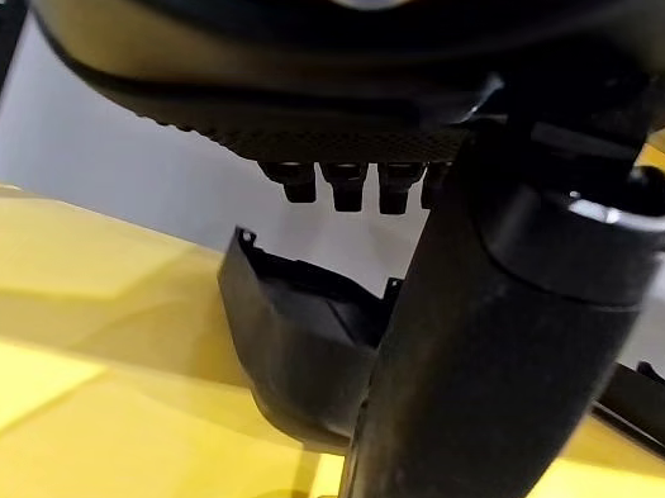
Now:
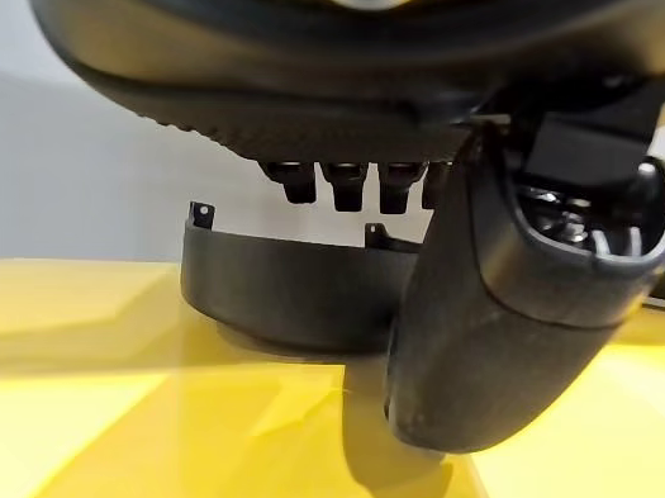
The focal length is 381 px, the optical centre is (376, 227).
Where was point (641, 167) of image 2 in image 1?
on the gripper
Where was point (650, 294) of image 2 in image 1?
[600, 405]
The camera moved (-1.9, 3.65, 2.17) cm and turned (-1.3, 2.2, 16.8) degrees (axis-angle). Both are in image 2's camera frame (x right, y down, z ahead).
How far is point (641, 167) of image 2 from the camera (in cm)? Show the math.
In image 1: it moves with the camera, so can't triangulate
Estimated depth ≈ 5.9 cm
